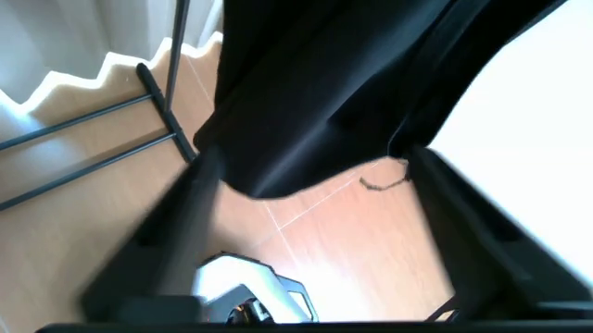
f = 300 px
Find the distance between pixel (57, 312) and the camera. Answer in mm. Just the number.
853

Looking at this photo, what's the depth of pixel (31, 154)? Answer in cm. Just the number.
90.7

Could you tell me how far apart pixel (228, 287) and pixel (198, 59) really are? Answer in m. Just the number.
0.868

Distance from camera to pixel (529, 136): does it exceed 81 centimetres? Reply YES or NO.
YES

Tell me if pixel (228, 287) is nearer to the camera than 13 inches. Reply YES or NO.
NO

